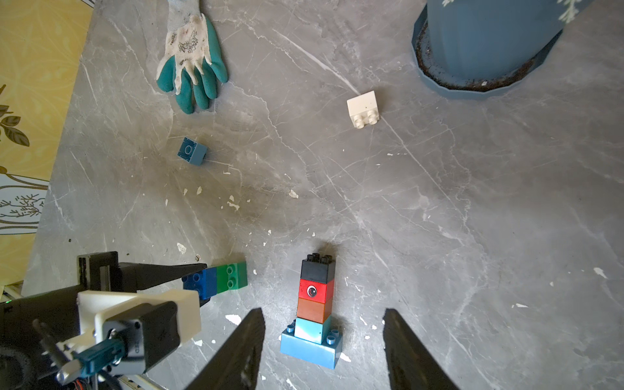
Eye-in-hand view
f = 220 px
Prompt: Which way and how far, horizontally and vertically, to line the fingers up with the blue plant pot at pixel <489, 50>? I need it in millimeters.
Response: right 146 and up 108

Prompt: Looking at this frame, should the TCP go left to align with the loose blue square brick at pixel <193, 151>? Write 1 for yes and 0 for no.
Response: 1

Prompt: Is the white brick at pixel <362, 108> less than 320 mm from where the fingers end? Write 1 for yes and 0 for no.
Response: 1

Prompt: Is the long blue base brick at pixel <308, 351> less than 130 mm from the gripper's fingertips? Write 1 for yes and 0 for no.
Response: 0

Prompt: Tool tip moves 100 mm along its heading. Still short of the blue plant pot at pixel <489, 50> afterwards? Write 1 for yes and 0 for no.
Response: 1

Prompt: What is the depth gap between the gripper fingertips and the loose blue square brick at pixel <193, 151>, along the approach direction only? I need it in millimeters. Number only.
Response: 272

